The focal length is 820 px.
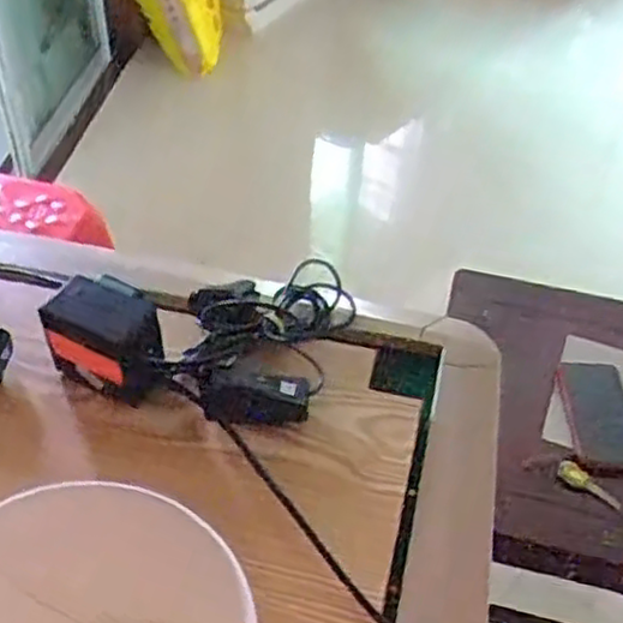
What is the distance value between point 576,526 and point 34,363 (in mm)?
658

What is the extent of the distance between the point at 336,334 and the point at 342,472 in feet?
0.433

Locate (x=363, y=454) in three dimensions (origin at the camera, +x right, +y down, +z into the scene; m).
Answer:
(0.036, 0.104, 0.587)

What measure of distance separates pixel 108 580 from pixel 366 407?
27.5cm

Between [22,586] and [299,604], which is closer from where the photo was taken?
[22,586]

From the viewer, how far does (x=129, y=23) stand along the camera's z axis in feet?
8.091

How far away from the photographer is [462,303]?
1.162 meters

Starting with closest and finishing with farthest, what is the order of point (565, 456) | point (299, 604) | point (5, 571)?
1. point (5, 571)
2. point (299, 604)
3. point (565, 456)

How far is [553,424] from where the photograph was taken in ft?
3.389

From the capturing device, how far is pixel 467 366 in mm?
656

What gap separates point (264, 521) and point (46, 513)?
0.636ft

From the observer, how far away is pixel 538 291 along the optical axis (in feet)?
3.898

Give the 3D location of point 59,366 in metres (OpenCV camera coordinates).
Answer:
(-0.193, 0.043, 0.614)

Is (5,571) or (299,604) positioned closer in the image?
(5,571)

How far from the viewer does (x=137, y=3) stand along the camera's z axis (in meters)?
2.423

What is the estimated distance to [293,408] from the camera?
58.5 centimetres

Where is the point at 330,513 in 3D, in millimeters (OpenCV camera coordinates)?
(13, 140, 558)

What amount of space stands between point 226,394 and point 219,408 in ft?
0.042

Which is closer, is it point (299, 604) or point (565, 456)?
point (299, 604)

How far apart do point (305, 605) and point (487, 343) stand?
0.896ft

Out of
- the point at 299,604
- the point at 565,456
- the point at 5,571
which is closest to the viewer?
the point at 5,571

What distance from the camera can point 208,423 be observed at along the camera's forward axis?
1.933 ft

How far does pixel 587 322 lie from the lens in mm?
1162
